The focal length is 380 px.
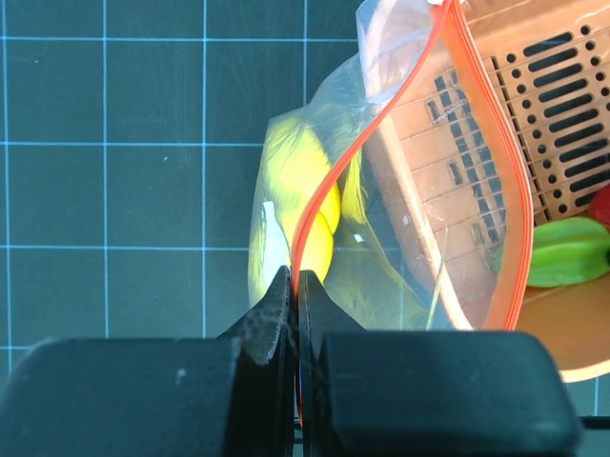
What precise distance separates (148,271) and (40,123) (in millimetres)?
190

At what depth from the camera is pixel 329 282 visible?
0.391 meters

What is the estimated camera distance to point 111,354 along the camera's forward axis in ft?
0.108

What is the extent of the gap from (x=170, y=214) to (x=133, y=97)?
0.413 ft

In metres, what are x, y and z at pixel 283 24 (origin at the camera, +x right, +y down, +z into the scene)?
(-0.023, -0.211, 0.380)

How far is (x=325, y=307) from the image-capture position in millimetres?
99

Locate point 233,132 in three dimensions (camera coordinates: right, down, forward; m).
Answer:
(-0.075, -0.101, 0.384)

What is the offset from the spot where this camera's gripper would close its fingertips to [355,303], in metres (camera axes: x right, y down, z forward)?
(0.055, 0.058, 0.244)

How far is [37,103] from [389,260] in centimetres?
39.8

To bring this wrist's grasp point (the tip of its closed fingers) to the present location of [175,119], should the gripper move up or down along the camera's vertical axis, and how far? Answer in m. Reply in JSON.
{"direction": "up", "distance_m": 0.133}

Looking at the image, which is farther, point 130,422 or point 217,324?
point 217,324

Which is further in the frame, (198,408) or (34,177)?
(34,177)

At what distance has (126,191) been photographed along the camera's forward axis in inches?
15.22

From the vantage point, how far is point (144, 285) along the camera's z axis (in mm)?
391

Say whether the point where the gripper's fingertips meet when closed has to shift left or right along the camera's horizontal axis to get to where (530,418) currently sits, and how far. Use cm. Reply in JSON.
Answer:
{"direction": "right", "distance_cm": 2.1}

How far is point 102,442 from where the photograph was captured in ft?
0.094

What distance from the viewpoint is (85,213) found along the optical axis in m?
0.388

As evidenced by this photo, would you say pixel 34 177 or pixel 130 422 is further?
pixel 34 177

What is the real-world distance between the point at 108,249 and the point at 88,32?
0.224m

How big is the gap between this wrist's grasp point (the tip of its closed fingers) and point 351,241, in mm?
242

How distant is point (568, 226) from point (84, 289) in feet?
1.559

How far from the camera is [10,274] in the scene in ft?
1.280

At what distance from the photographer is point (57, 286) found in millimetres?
391

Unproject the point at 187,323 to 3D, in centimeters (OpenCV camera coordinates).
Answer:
(-12.5, 9.8, 39.3)

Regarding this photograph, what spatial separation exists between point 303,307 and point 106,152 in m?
0.366
